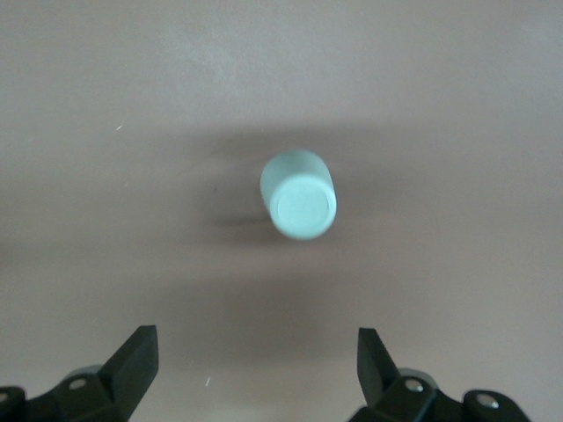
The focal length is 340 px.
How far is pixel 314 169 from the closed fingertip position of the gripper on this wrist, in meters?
0.179

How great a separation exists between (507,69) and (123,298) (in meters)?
0.483

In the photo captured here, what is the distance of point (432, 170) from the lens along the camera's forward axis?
36.9 cm

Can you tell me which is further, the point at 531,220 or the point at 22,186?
the point at 531,220

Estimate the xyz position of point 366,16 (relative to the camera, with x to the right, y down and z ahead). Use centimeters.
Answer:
(7.8, -18.5, 31.8)

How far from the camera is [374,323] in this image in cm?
42.6

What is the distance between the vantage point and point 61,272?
0.381 meters

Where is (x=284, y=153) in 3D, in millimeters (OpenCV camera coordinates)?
(1, -61, 354)

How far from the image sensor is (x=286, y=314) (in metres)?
0.414

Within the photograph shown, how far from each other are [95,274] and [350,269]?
0.293 metres

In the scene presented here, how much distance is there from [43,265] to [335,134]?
35.2cm

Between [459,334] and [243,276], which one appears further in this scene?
[459,334]

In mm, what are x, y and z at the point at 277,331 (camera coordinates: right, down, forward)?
(-8, 147, 421)

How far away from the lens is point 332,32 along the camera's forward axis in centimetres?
32.1

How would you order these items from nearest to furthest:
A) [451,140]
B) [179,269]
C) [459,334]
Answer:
[451,140]
[179,269]
[459,334]

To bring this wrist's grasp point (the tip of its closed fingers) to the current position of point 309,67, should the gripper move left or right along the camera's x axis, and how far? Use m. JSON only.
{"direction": "right", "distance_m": 0.036}

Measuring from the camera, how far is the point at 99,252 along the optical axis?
37.6 cm

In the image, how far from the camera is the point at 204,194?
363 millimetres

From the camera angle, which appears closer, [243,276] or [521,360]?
[243,276]

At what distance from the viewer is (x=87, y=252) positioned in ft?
1.231

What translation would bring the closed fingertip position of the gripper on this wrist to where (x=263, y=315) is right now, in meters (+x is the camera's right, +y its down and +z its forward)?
(-0.014, 0.065, 0.249)

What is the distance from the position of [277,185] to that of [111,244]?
21.5 centimetres

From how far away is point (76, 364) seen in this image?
419mm

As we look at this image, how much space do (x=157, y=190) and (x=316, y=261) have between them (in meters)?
0.192

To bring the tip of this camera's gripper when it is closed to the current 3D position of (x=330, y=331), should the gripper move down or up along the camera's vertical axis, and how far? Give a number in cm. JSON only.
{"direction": "down", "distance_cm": 8.9}

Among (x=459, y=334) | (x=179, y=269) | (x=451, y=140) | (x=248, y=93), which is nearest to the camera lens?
(x=248, y=93)

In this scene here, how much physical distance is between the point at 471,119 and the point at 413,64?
0.282ft
